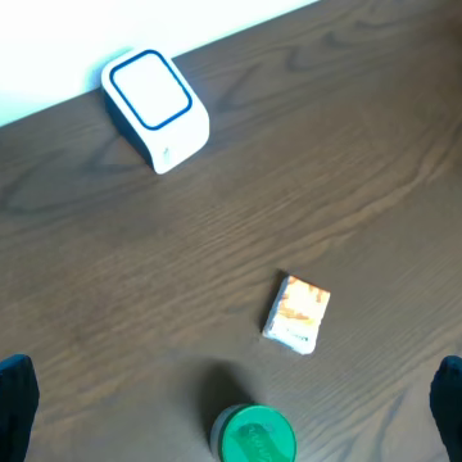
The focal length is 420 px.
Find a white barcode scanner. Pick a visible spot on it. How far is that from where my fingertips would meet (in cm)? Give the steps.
Where the fingertips would meet: pixel (227, 379), depth ≈ 9.5 cm
White barcode scanner: pixel (155, 108), depth ≈ 48.0 cm
Forward = object depth - fingertip depth = 48.0 - 9.5 = 38.5 cm
Right of the fingertips ≈ -8.6 cm
Down from the fingertips ≈ -17.5 cm
Total distance = sqrt(forward^2 + right^2 + down^2) = sqrt(38.5^2 + (-8.6)^2 + (-17.5)^2) = 43.2 cm
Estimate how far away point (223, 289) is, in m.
0.487
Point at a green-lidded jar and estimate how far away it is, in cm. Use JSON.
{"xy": [252, 431], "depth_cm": 35.7}
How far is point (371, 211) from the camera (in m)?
0.559
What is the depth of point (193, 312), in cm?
47.1
